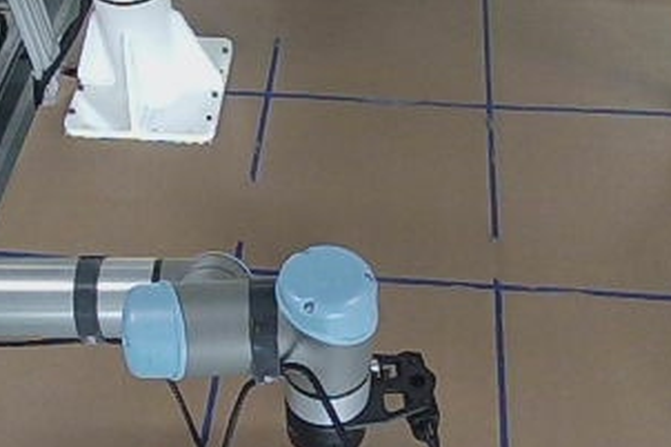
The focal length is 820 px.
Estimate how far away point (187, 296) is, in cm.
61.9
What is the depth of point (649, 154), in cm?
140.6
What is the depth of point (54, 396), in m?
1.132
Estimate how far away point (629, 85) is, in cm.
150.1
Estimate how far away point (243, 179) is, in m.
1.360
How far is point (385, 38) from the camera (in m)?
1.575
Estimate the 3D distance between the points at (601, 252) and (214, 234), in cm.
60.7
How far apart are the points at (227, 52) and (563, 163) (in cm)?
65.1
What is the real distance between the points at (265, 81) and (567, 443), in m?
0.849
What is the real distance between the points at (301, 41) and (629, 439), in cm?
94.9
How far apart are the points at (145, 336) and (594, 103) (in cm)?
111.6
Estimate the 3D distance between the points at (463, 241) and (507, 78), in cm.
39.7
